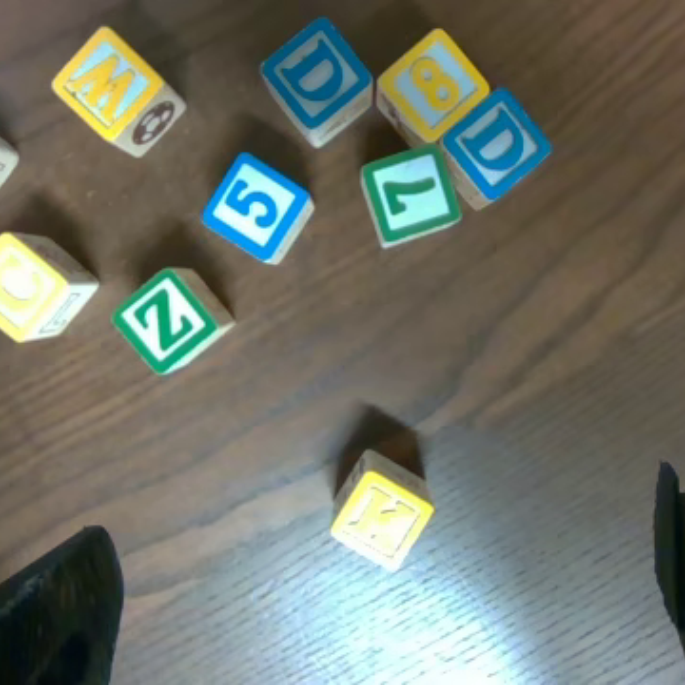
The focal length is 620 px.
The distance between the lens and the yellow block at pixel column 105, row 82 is 8.6 in.
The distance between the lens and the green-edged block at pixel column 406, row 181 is 8.9 in.
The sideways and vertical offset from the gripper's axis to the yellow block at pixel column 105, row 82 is 3.7 in to the left and 2.5 in up.
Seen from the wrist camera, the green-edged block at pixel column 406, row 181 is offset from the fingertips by 0.5 in to the right.
